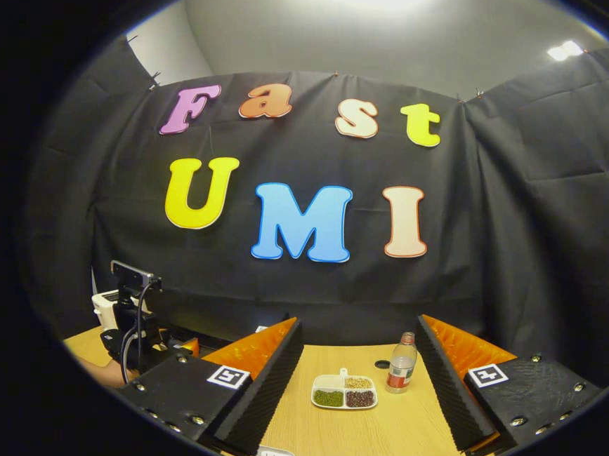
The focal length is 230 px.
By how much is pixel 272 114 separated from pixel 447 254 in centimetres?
95.2

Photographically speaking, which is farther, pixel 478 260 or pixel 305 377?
pixel 478 260

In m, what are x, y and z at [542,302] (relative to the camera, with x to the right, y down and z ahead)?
(0.757, 0.299, 0.385)

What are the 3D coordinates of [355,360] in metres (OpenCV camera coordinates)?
(0.126, 0.447, 0.552)

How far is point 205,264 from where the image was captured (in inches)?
30.73

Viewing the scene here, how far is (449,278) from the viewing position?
709 mm

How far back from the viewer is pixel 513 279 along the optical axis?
0.531 meters

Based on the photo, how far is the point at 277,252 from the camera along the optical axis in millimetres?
762

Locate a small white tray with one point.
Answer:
[273,455]

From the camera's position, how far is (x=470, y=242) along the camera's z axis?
71.7 centimetres

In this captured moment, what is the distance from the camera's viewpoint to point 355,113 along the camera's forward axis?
32.77 inches

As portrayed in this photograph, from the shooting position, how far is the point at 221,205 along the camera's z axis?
2.588 feet

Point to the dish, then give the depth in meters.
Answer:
[343, 393], 0.381 meters

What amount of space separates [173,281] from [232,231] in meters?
0.364

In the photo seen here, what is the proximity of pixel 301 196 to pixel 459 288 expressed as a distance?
0.729 meters

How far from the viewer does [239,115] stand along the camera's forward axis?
0.837m

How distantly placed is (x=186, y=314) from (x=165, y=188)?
566mm

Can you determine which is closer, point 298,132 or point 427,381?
point 427,381

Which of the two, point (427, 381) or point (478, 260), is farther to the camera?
point (478, 260)
